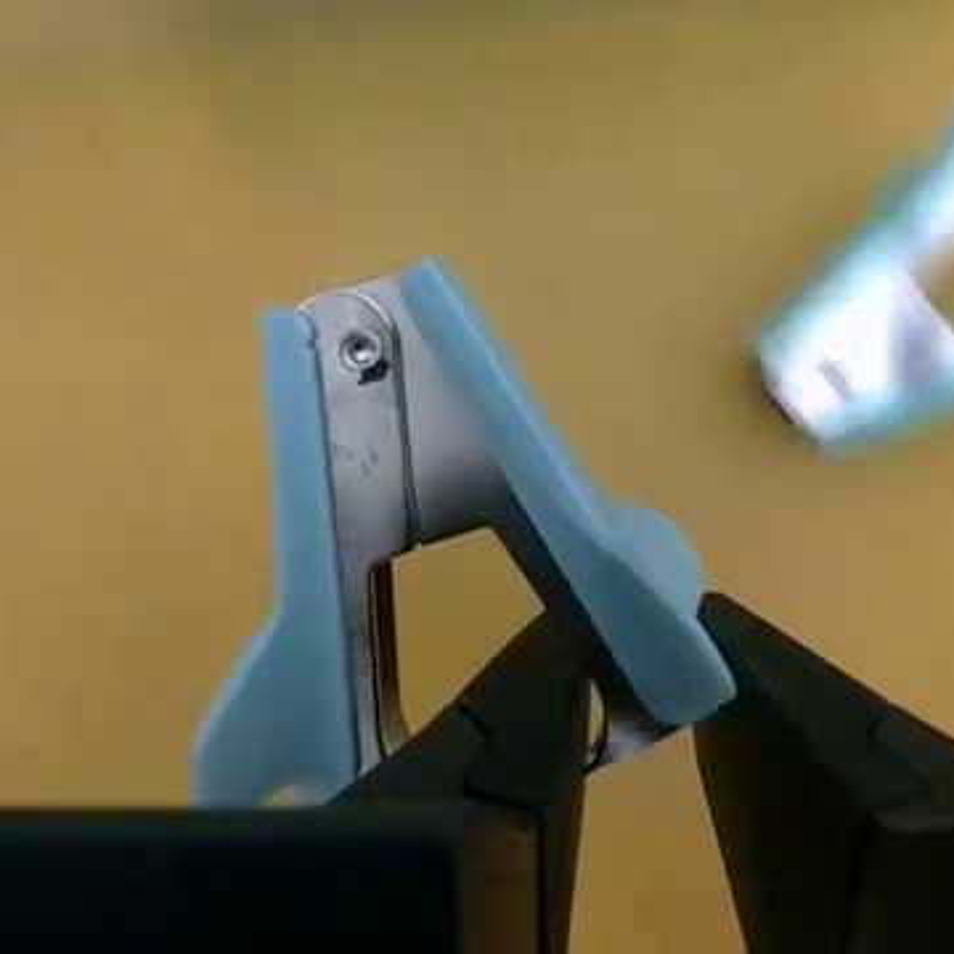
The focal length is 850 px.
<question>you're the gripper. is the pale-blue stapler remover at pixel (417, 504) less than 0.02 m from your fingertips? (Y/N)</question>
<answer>N.</answer>
